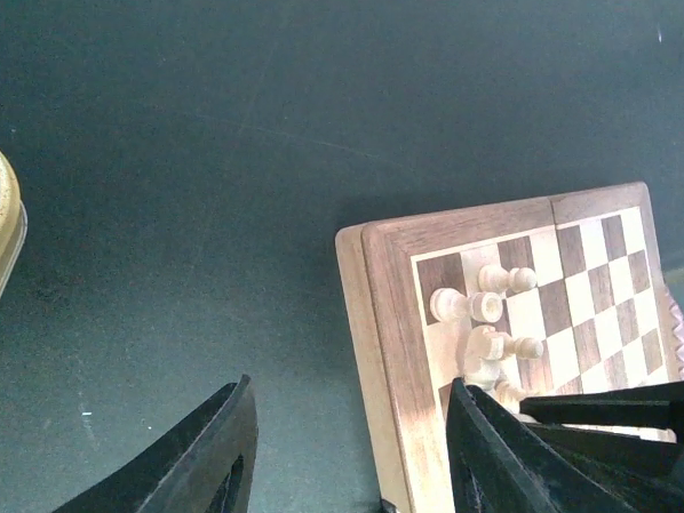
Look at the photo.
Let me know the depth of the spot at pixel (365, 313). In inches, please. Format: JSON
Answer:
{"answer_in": 8.0}
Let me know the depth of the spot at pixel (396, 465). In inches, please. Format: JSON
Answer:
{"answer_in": 8.0}
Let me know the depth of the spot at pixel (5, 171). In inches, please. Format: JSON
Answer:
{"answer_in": 4.0}
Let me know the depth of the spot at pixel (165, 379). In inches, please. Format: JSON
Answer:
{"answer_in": 6.7}
